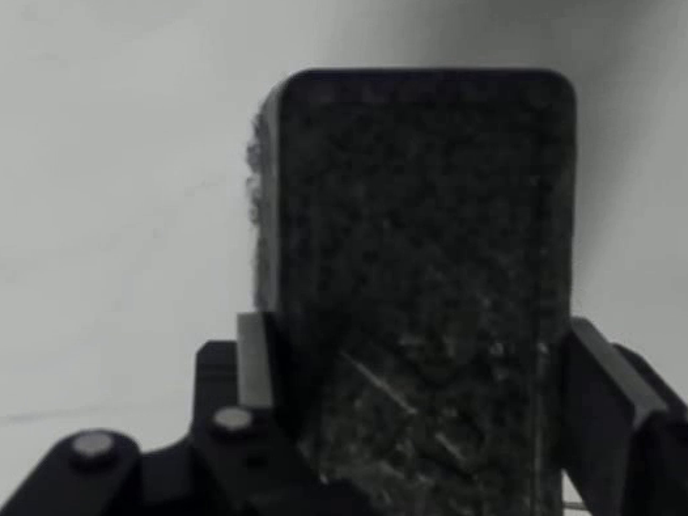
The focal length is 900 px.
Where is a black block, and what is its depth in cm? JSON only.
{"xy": [424, 193], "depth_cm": 15.3}
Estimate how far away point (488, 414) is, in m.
0.15
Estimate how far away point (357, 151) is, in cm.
15.3
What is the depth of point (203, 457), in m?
0.12
